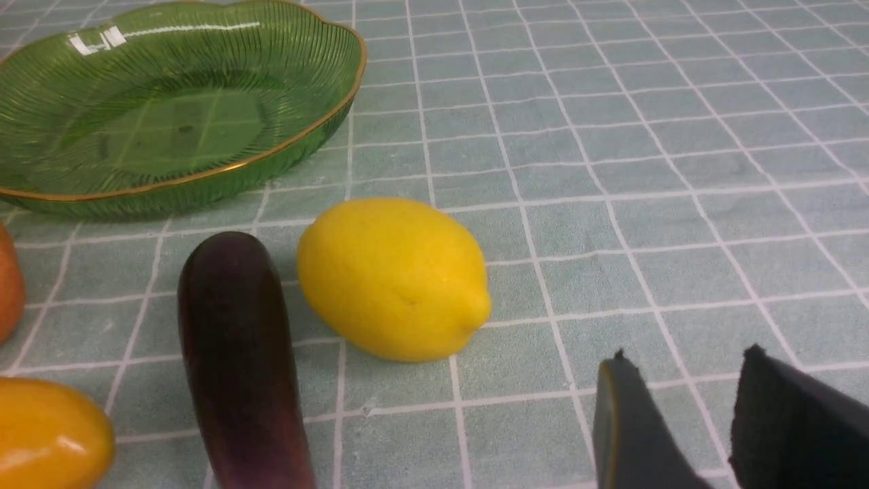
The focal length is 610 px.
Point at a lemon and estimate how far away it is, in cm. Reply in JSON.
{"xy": [393, 278], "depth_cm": 23.2}
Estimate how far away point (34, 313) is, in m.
0.303
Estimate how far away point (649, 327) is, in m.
0.280
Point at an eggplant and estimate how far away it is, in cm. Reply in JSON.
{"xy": [237, 352], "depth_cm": 21.6}
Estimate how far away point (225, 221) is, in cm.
34.7
